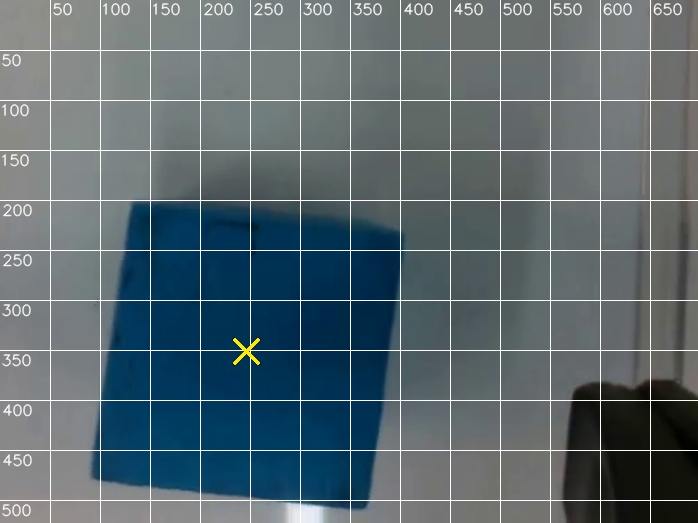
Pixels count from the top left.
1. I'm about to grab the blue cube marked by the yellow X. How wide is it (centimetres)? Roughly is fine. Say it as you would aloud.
five centimetres
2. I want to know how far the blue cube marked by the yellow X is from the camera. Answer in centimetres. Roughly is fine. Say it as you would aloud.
fourteen centimetres
